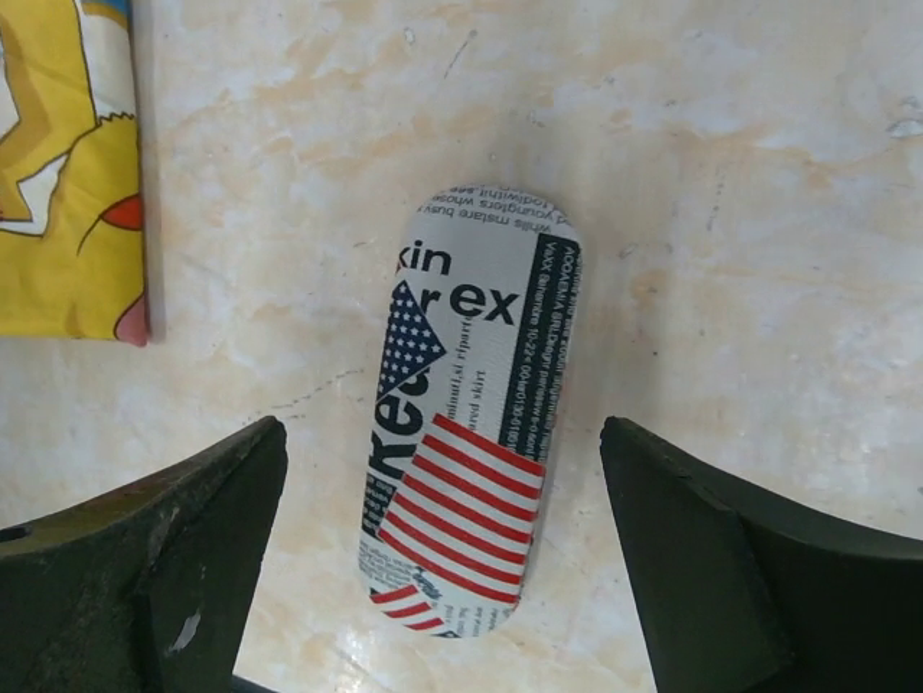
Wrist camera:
[request] how far ahead of the gripper tips is the flag-print case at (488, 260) along its axis
(Unit: mm)
[reply] Approximately 53 mm.
[request] quick check: the flag-print case left or right of the tool tip
[reply] Right.
